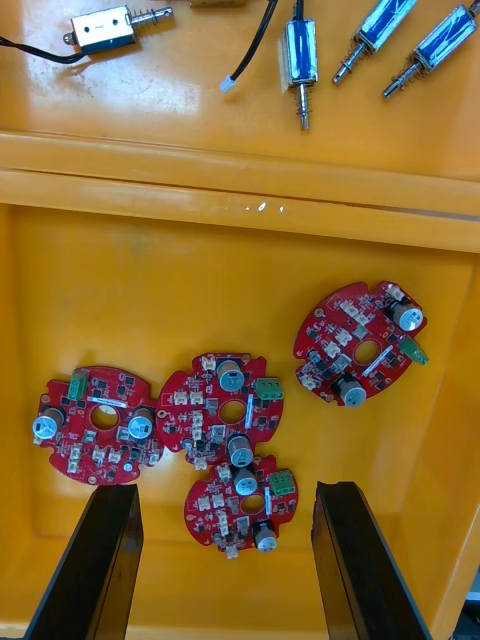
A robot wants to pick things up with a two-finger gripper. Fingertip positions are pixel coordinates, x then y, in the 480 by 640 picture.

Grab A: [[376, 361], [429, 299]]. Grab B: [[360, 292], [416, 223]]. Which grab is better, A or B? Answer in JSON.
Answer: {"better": "A", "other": "finger_hits_object"}

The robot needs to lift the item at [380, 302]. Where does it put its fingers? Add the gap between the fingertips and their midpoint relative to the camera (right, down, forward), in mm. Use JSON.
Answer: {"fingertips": [[288, 314], [367, 400]], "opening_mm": 90, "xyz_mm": [69, 34, 272]}

